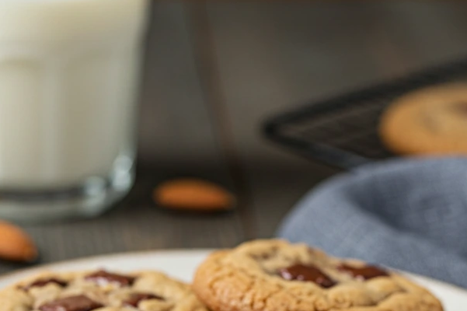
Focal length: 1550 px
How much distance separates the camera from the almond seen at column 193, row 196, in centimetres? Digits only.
44.8
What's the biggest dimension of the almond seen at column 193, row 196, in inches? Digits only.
0.9
